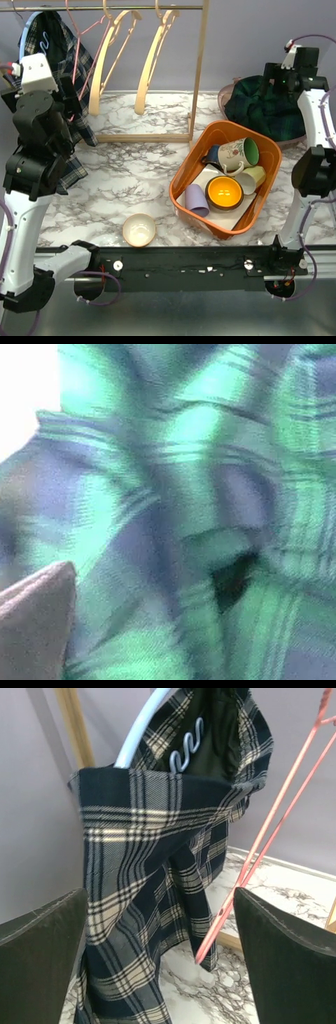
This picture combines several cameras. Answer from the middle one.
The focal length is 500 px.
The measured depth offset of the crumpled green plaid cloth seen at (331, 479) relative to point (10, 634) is 11.4 cm.
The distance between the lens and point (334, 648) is 22.9 cm.
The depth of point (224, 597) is 26.1 cm.
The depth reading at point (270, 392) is 23.7 cm.
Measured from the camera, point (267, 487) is 24.6 cm away.
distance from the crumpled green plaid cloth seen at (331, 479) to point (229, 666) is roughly 10.2 cm
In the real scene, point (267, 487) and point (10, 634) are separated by 16.3 cm, point to point.
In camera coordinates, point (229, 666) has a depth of 24.0 cm.
